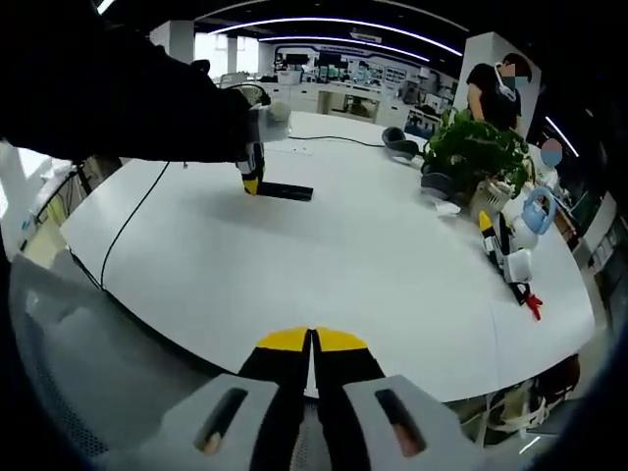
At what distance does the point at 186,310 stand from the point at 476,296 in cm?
48.2

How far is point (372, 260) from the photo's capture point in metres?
0.330

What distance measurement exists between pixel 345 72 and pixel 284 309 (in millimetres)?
5200

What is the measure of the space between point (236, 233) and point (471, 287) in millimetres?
447

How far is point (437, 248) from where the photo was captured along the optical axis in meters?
0.362

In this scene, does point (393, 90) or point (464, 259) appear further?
point (393, 90)

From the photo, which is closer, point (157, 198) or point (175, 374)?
point (175, 374)

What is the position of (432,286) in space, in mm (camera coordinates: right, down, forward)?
(201, 84, 300)

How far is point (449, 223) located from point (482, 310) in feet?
0.768

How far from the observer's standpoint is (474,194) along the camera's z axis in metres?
0.431

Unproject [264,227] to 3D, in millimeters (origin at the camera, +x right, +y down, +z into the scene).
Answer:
(-87, -16, 363)

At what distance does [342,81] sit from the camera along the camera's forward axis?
3.756 m

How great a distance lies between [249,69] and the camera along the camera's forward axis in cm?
378.3

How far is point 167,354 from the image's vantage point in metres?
0.186

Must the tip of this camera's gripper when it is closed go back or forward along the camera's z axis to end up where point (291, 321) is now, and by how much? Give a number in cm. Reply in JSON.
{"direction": "forward", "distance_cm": 12.2}

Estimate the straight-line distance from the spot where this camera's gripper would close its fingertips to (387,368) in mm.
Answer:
160

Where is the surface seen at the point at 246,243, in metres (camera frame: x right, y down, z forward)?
(-0.110, 0.013, 0.332)

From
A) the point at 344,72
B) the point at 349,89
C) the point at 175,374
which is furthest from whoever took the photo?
the point at 344,72

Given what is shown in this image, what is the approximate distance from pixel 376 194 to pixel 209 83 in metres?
0.417

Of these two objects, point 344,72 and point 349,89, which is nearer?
point 349,89

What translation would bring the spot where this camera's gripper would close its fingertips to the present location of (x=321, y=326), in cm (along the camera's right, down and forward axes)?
(-0.1, 6.0, 12.0)

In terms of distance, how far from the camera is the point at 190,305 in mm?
244

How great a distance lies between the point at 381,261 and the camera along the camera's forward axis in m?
0.330

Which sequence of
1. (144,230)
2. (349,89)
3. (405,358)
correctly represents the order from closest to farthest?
1. (405,358)
2. (144,230)
3. (349,89)

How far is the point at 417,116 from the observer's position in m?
1.992

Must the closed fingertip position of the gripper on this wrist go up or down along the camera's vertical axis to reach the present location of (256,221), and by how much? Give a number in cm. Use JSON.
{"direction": "up", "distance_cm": 8.3}

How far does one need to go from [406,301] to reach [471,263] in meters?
0.207
